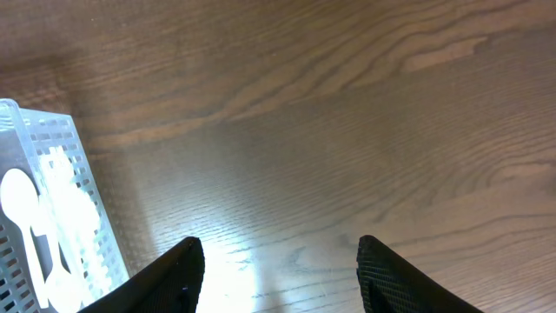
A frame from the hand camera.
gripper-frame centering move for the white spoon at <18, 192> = 29.4 centimetres left; 10.0 centimetres down.
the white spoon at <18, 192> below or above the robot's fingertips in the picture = Above.
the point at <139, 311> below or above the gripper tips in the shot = Below.
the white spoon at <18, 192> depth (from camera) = 31.8 centimetres.
